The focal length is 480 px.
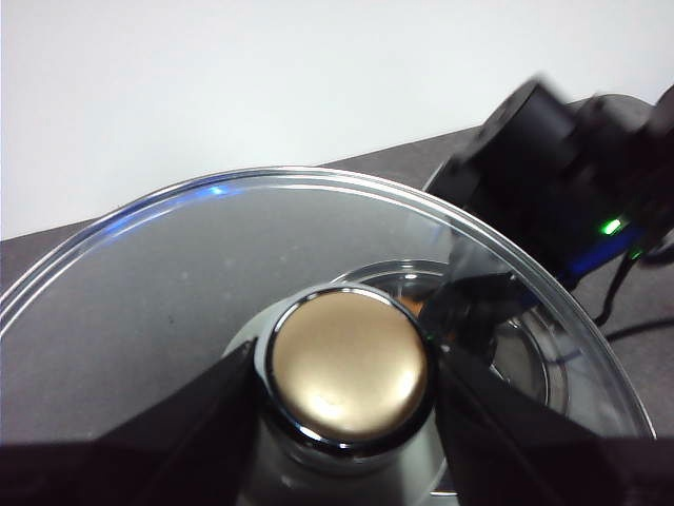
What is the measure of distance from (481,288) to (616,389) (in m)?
0.063

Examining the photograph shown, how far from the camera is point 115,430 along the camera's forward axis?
0.085 m

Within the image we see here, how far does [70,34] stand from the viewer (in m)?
0.627

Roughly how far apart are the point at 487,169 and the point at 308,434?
195 millimetres

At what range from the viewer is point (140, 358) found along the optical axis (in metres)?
0.556

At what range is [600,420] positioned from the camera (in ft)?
0.600

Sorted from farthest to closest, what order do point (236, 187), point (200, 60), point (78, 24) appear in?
point (200, 60) → point (78, 24) → point (236, 187)

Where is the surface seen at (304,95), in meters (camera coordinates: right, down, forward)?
(-0.066, -0.264, 0.799)

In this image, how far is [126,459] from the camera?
0.063 m

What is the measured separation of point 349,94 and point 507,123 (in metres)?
0.621

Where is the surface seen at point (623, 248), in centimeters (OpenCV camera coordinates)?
(13.9, -0.3, 24.0)

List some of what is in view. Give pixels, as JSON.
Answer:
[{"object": "glass lid", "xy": [159, 286]}]

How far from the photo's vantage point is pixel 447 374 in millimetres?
105

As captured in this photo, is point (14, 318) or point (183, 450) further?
point (14, 318)

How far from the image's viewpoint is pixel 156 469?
0.069 m

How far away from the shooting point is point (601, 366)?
0.187m

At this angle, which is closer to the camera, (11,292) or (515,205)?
(11,292)

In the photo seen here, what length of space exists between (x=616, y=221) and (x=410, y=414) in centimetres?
18.4
